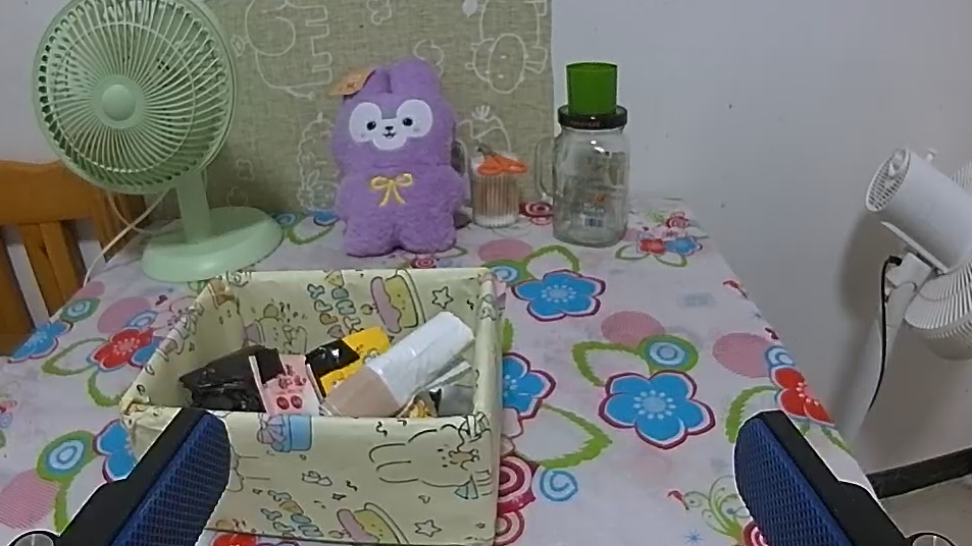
Of the green fan and the purple plush toy, how many sit further right in the photo than the purple plush toy: none or one? Answer: none
From the camera's view, the purple plush toy is on which side of the green fan: left or right? Answer: right
With the least rotation, the arm should get the box near [307, 476] off the edge of the image. Should the camera yaw right or left? Answer: right
